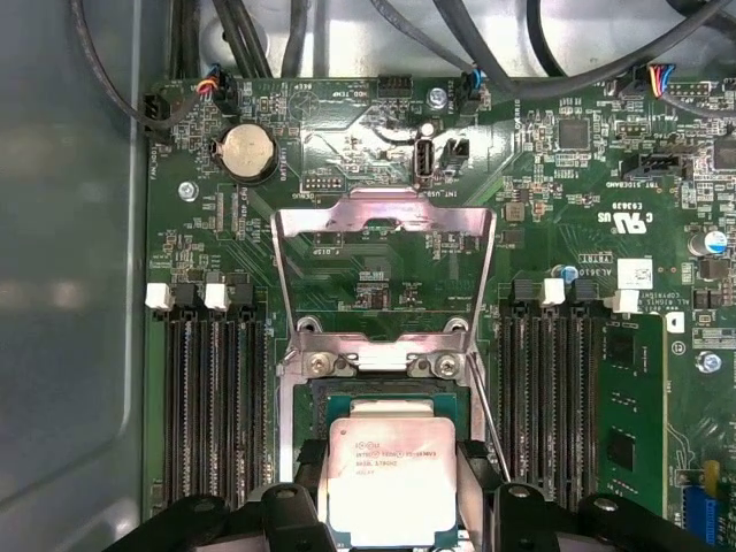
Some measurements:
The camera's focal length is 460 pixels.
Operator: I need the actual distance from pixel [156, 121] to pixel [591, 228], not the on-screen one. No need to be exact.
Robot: Approximately 0.16m
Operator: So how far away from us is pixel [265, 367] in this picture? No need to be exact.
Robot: Approximately 0.17m
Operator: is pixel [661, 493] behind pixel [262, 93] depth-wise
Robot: No
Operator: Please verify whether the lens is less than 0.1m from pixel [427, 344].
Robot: No
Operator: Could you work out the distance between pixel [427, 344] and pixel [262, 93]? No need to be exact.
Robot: Approximately 0.11m
